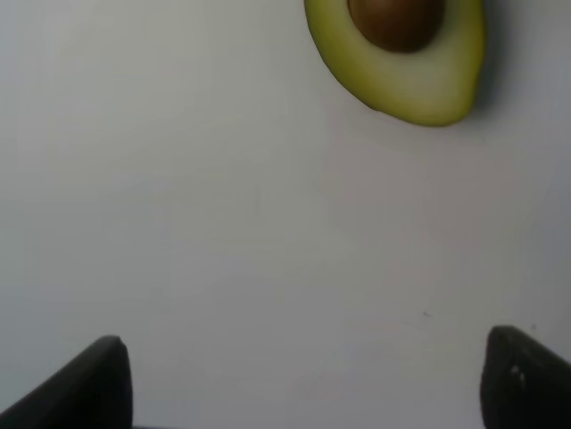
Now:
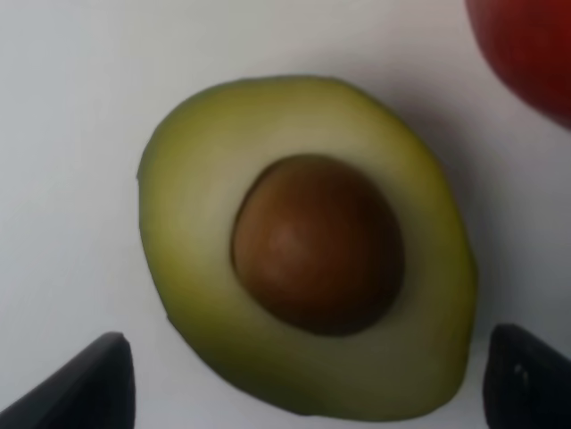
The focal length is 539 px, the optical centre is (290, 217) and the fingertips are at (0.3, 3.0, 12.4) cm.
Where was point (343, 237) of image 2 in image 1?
out of view
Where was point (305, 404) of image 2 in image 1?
[376, 102]
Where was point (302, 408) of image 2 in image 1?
[374, 105]
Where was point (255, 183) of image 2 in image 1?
out of view
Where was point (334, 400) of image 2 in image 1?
[392, 103]
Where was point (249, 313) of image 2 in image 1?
[350, 33]
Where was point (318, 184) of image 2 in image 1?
out of view
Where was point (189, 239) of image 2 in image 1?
out of view
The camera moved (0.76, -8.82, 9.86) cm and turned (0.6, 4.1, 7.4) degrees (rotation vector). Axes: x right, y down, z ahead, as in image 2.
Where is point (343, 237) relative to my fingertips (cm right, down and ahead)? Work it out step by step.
Match in image 1: out of view, so can't triangulate
Depth by eye ≈ 10.7 cm
Right of the camera = (x − centre x) × depth / focal length = (343 − 290) × 10.7 / 539 = 1.1 cm
Down from the camera = (y − centre y) × depth / focal length = (237 − 217) × 10.7 / 539 = 0.4 cm
Offset = (right, down, depth) − fingertips = (1.1, 0.4, 10.7) − (0.3, 3.0, 12.4) = (0.8, -2.6, -1.7) cm
Between the fingers? no
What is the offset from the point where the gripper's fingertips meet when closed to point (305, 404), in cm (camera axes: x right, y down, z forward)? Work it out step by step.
Match in image 1: (376, 102)
Lens distortion: small
With the camera's turn undone = (376, 102) rotated by (-0.6, -4.1, -7.4) degrees = (322, 101)
Shift in y = 101 − 404 = -303 px
Pixels from centre = 101 − 217 = -116 px
Depth = (focal length × move down − pixels from centre × move ahead) / shift = (539 × (-8.82) − (-116) × 9.86) / (-303) = (-4753.98 − (-1143.76)) / (-303) = -3610.22 / (-303) = 11.9 cm
Right of the camera = (x − centre x) × depth / focal length = (305 − 290) × 11.9 / 539 = 0.3 cm
Down from the camera = (y − centre y) × depth / focal length = (404 − 217) × 11.9 / 539 = 4.1 cm
Offset = (right, down, depth) − fingertips = (0.3, 4.1, 11.9) − (0.3, 3.0, 12.4) = (0.0, 1.1, -0.5) cm
Between the fingers? yes
